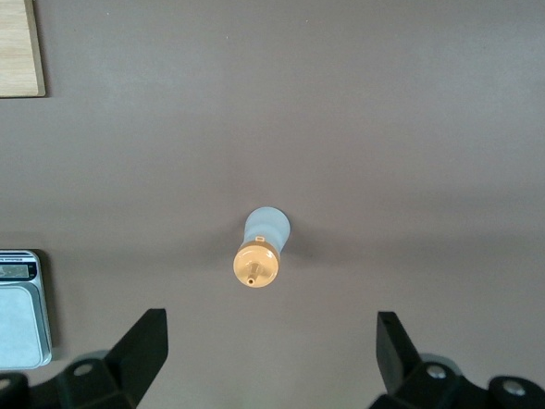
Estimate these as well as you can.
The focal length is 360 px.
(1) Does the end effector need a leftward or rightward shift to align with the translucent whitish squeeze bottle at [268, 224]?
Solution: Left.
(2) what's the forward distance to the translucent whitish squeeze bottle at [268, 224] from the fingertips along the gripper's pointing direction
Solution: 33.2 cm.
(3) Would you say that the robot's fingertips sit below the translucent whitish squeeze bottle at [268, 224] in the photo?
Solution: Yes.
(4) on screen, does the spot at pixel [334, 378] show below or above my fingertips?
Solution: Below.
